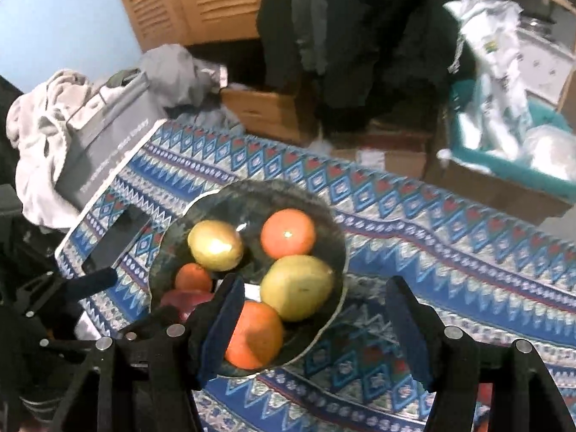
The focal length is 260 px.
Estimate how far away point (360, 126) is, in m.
0.82
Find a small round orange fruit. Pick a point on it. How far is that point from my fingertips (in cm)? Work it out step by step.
Where the fingertips would meet: at (315, 286), depth ≈ 12.9 cm
Small round orange fruit: at (287, 233), depth ≈ 28.3 cm
Forward = object depth - fingertip depth = 28.3 - 12.9 = 15.4 cm
Right of the fingertips ≈ -2.9 cm
Down from the fingertips ≈ -1.6 cm
Straight-line distance = √(forward² + right² + down²) = √(15.4² + (-2.9)² + (-1.6)²) = 15.8 cm
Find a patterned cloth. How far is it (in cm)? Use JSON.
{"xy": [337, 419], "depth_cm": 18.9}
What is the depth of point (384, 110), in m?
0.83
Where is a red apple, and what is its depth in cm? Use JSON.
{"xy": [186, 300], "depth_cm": 22.4}
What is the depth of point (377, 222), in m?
0.32
